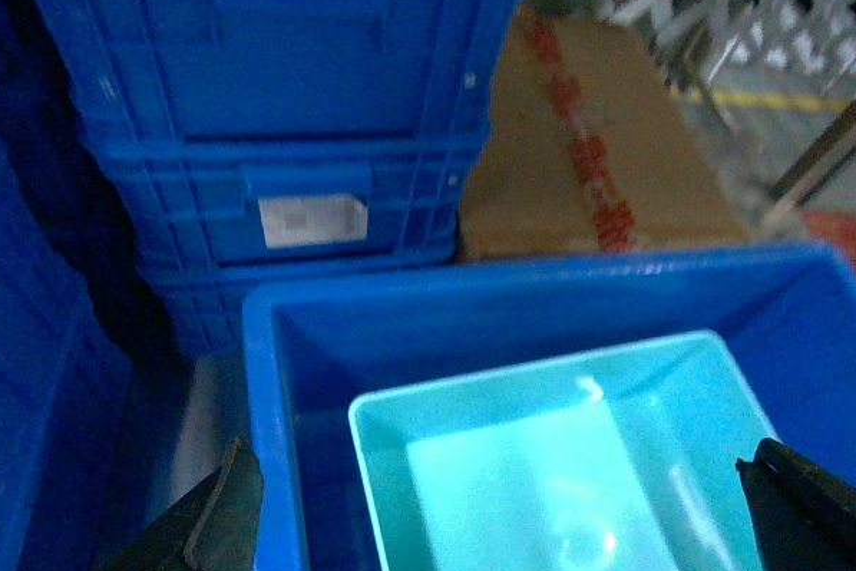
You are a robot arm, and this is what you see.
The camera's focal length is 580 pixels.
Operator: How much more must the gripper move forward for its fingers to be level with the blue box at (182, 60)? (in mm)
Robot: 343 mm
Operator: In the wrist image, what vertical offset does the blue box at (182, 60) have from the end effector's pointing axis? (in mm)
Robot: up 34 mm
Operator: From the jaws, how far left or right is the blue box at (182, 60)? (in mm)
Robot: left 184 mm
